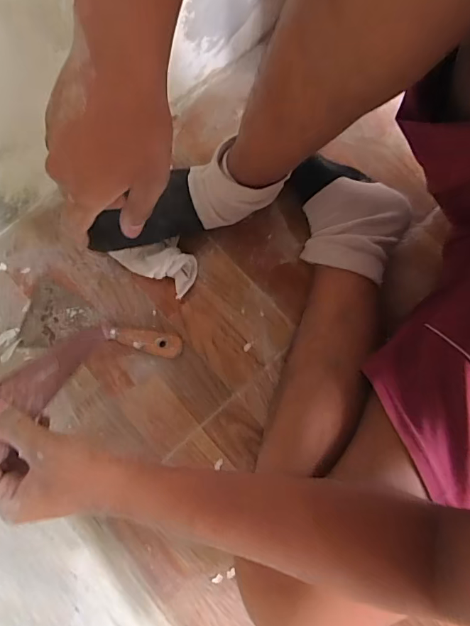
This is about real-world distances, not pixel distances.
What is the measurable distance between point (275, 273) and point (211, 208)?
0.125 meters

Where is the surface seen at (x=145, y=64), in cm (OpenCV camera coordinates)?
(-4.9, -13.6, 23.0)

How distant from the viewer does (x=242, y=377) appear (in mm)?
532

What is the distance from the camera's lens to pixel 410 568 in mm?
299

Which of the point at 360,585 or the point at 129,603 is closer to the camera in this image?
the point at 360,585

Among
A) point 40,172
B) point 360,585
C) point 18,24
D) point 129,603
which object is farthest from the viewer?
point 40,172

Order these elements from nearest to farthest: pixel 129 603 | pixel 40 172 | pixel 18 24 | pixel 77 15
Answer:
pixel 77 15
pixel 18 24
pixel 129 603
pixel 40 172

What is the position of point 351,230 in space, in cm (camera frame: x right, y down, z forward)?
(14.0, -9.9, 50.6)

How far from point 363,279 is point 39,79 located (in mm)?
400

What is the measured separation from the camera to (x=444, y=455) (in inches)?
14.86

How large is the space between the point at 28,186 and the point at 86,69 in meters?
0.334

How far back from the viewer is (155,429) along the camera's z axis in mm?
511

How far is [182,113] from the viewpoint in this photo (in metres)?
0.600

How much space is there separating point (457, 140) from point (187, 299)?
1.106ft

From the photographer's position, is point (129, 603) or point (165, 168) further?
point (129, 603)

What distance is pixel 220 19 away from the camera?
0.538m

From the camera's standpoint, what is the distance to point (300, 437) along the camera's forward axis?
408mm

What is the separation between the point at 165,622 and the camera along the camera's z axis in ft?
1.491

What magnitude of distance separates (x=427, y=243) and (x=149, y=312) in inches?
14.97

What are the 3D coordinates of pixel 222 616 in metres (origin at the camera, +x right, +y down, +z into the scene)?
(-0.014, 0.336, 0.467)

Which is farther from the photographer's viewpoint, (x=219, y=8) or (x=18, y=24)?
(x=219, y=8)

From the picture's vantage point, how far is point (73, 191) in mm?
266

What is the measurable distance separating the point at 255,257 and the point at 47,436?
1.165 ft
